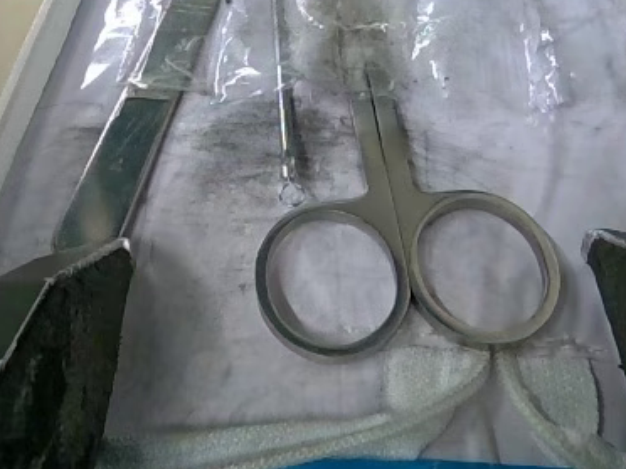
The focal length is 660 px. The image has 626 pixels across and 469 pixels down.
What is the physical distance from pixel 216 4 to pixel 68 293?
0.256 ft

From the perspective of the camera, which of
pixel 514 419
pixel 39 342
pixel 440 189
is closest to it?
pixel 39 342

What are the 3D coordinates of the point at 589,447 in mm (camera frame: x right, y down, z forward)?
(35, 27, 84)

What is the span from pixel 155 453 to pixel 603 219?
0.078 meters

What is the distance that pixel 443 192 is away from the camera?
110mm

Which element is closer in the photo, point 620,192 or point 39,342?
point 39,342

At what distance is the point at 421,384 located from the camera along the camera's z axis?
0.090 m

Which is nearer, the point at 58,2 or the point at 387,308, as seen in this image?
the point at 387,308

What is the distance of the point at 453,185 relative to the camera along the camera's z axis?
0.111 m

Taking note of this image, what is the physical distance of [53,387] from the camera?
69 millimetres

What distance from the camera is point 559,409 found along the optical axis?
3.48 inches

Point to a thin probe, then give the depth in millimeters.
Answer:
(280,74), 119 millimeters

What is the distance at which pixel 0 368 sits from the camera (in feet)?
0.197

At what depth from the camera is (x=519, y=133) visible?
0.113 metres

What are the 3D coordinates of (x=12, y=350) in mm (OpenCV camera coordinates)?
(-29, 11, 62)

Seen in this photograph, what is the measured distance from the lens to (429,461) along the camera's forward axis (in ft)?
0.282

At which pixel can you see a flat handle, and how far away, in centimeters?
[152, 98], 11.8 centimeters

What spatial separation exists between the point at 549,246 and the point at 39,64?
0.312 feet

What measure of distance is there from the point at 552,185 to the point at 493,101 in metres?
0.018
